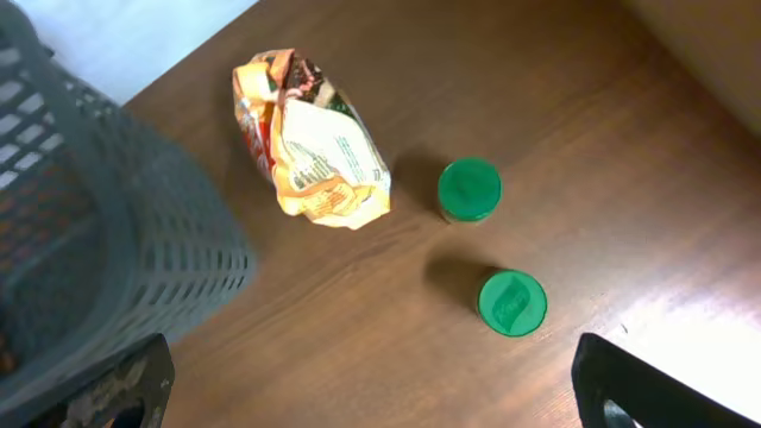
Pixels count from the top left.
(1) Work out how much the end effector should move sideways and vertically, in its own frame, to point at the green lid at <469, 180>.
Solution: You'd move 0.094 meters right and 0.066 meters down.
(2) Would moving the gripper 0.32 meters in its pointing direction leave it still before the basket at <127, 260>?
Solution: No.
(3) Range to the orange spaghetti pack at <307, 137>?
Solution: I'd say 0.404 meters.
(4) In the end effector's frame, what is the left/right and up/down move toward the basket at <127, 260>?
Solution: It's 0.156 meters left and 0.055 meters down.
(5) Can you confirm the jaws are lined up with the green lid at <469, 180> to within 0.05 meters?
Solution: No.
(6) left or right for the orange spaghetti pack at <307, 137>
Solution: I'm going with left.
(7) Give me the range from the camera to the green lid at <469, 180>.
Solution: Roughly 0.405 meters from the viewpoint.
